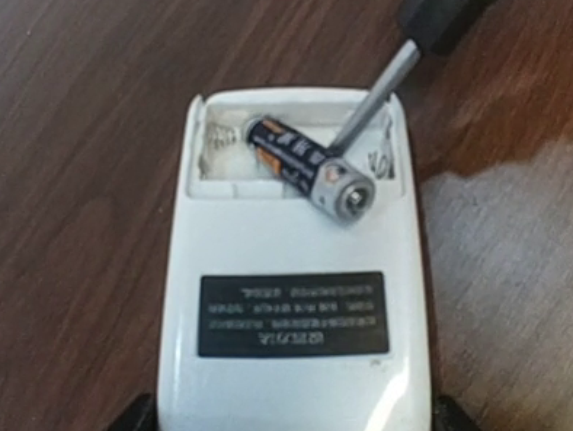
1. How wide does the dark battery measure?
11 millimeters
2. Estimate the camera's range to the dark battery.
102 millimeters
